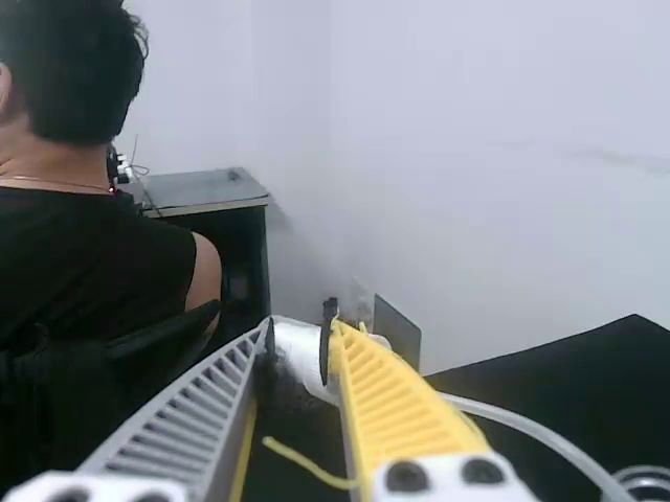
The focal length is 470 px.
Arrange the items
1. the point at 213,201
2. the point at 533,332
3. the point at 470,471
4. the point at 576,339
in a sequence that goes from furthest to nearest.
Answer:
the point at 213,201 → the point at 533,332 → the point at 576,339 → the point at 470,471

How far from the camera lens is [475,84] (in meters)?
0.981

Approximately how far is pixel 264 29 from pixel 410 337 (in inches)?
41.49

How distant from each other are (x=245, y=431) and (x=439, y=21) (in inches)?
43.75

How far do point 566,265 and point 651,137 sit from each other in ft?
0.836

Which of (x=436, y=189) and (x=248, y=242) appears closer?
(x=436, y=189)

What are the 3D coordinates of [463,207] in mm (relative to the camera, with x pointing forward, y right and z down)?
(1066, 311, -83)

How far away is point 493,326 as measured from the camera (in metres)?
1.041

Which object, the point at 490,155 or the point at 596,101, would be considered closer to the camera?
the point at 596,101

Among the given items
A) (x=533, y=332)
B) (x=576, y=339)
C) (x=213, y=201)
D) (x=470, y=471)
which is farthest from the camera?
(x=213, y=201)

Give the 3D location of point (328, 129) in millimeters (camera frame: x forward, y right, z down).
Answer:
(1602, 14, -389)

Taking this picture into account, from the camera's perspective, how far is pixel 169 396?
0.336ft

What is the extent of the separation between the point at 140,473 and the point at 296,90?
1.586 meters

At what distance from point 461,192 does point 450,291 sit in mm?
243

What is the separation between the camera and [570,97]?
0.801 meters

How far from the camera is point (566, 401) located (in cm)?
57.9

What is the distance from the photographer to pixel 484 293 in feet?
3.443

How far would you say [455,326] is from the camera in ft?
3.783

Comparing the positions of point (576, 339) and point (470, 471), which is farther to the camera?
point (576, 339)

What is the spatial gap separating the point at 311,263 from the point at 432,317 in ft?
2.079

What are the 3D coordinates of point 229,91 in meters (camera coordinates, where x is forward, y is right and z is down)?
(1.588, -0.314, -0.510)

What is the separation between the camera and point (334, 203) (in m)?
1.610

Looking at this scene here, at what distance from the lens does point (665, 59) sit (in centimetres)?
66.0
